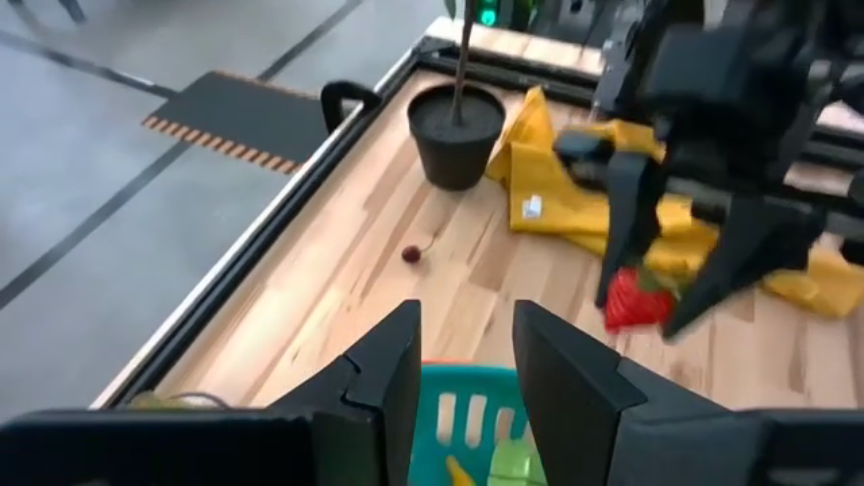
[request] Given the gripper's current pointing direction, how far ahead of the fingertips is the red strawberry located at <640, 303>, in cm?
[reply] 9.7 cm
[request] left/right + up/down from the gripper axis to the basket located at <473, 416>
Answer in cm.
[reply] right: 2.5 cm, down: 23.4 cm
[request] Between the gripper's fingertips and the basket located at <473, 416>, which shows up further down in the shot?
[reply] the basket located at <473, 416>
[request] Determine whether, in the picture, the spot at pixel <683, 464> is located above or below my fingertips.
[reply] below
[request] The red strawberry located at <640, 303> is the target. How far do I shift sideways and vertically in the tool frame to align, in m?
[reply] right: 0.091 m, down: 0.044 m
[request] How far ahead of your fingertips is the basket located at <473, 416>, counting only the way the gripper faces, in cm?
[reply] 23.4 cm
